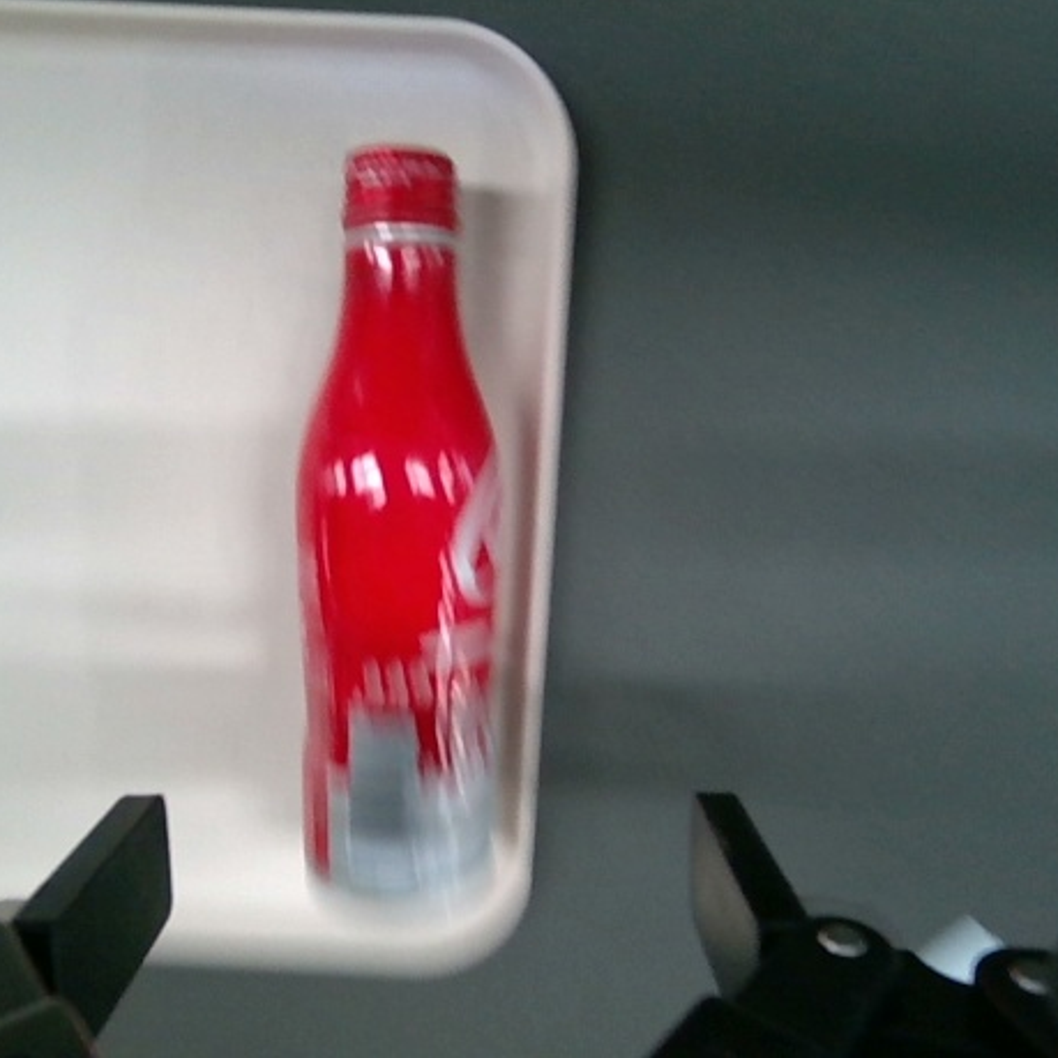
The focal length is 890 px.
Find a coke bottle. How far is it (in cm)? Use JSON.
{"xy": [397, 480], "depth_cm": 21.2}
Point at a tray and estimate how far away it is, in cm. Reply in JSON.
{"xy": [38, 240], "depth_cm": 24.3}
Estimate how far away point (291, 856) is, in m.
0.274
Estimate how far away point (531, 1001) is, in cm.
28.5
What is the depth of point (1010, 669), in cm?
26.4
